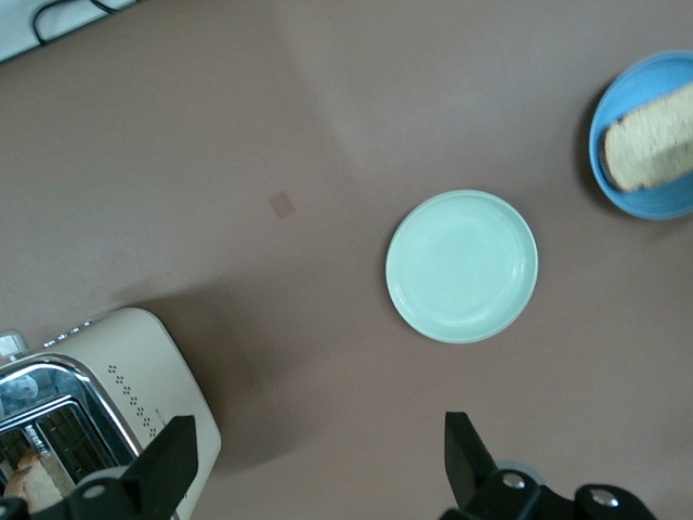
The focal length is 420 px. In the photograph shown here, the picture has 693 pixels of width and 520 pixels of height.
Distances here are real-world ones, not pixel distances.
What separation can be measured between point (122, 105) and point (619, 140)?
623 mm

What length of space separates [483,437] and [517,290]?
227mm

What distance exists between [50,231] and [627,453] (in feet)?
2.867

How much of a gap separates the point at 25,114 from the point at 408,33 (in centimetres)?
48.1

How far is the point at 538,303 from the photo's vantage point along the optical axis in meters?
0.578

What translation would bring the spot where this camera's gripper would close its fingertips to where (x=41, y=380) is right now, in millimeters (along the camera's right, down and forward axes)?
(-274, 45, 219)

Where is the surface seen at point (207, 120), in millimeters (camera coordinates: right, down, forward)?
(-177, -179, 520)

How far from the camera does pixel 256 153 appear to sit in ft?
1.735

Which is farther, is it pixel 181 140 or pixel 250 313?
pixel 250 313

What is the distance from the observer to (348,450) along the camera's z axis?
61.0 cm

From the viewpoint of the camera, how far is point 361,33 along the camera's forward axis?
19.98 inches

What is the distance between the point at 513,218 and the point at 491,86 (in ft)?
0.552

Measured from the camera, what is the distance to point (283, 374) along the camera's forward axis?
1.919 feet

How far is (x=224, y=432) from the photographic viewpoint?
1.965 ft

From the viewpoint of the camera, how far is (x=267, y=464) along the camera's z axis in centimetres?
61.0

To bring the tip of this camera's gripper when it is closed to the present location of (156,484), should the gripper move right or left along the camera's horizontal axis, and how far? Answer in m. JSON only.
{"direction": "left", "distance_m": 0.045}

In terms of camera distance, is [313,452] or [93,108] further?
[313,452]

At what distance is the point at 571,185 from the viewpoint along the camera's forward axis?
549 mm

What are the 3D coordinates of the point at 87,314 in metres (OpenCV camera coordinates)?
(-0.354, 0.067, 0.560)

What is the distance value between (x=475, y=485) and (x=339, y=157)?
466mm

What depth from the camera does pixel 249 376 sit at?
0.584m

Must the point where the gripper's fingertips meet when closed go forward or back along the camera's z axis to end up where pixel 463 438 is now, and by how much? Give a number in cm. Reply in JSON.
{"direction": "back", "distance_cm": 3.6}

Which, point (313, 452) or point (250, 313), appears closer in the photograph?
point (250, 313)

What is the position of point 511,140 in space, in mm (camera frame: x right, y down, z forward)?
(207, -159, 536)

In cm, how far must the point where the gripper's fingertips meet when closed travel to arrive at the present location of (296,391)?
44.7
